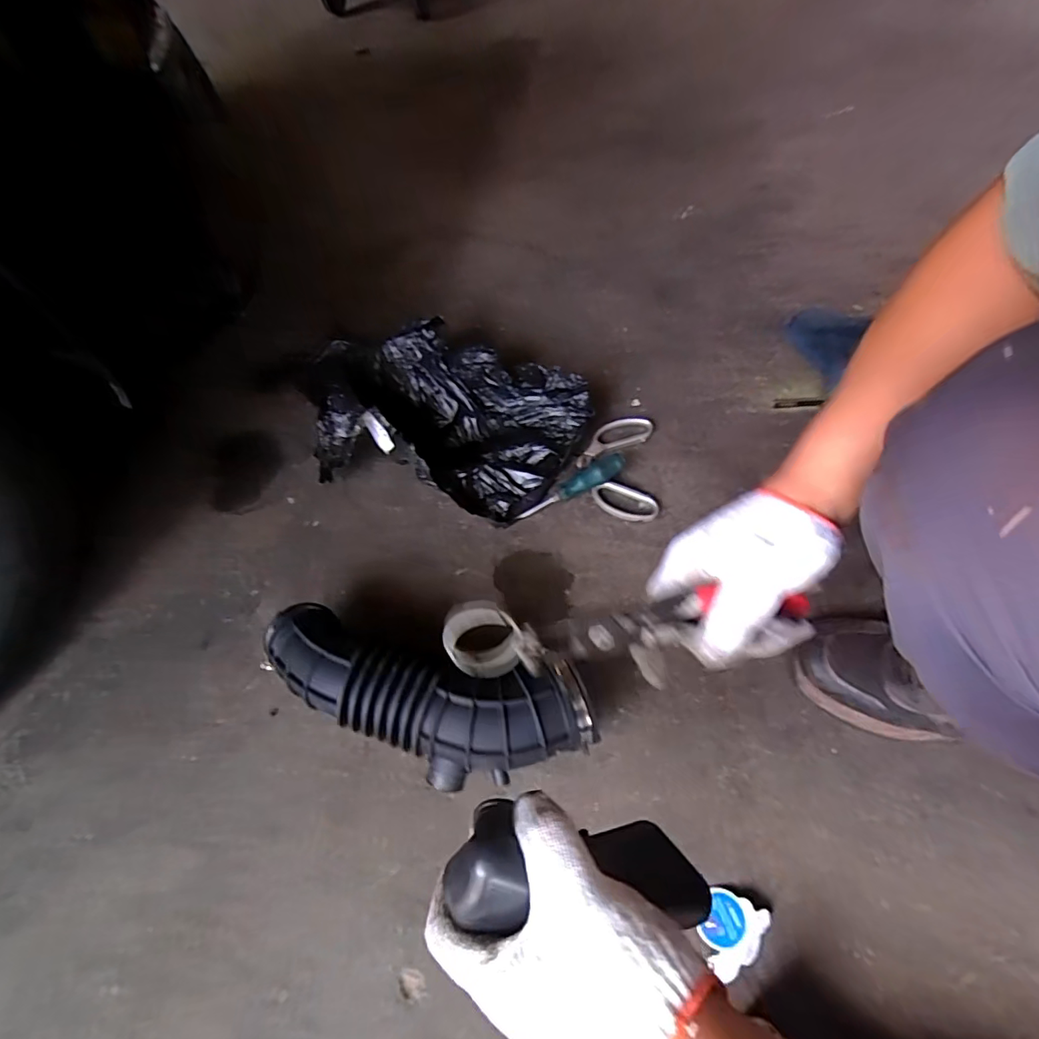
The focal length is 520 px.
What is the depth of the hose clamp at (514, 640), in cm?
33.6
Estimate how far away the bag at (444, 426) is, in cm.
70.9
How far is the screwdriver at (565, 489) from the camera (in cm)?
67.4
